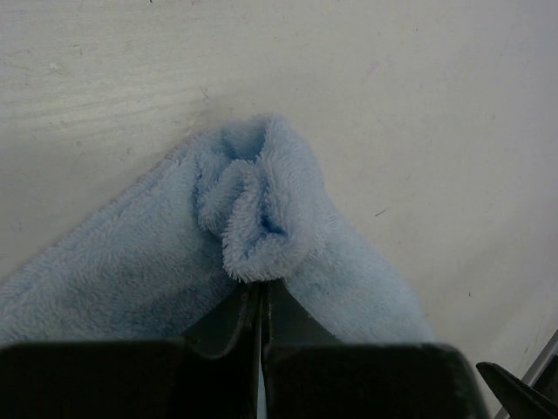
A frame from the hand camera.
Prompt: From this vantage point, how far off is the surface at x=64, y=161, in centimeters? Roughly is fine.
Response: The camera is 11 cm from the surface at x=64, y=161.

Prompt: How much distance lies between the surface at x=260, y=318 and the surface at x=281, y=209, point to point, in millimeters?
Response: roughly 34 mm

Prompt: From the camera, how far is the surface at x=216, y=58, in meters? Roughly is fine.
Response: That's 0.14 m.

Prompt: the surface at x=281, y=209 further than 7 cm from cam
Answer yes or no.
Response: yes

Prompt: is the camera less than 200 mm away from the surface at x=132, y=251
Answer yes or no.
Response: yes

